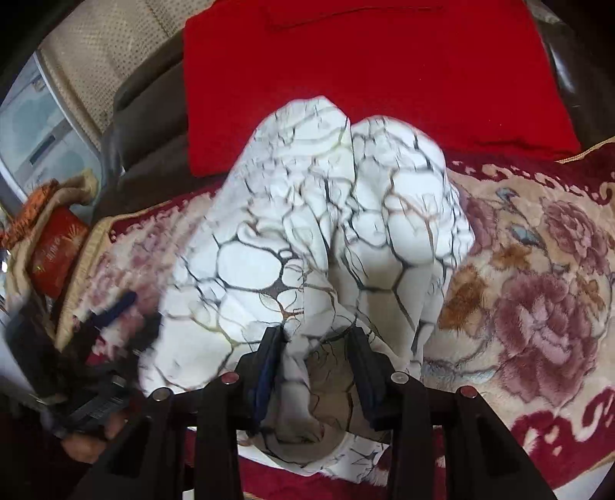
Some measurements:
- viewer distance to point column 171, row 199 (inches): 20.6
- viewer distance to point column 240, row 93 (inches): 14.5
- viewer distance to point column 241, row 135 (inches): 16.0
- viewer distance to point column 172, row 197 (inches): 20.4
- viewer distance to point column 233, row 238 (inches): 5.6
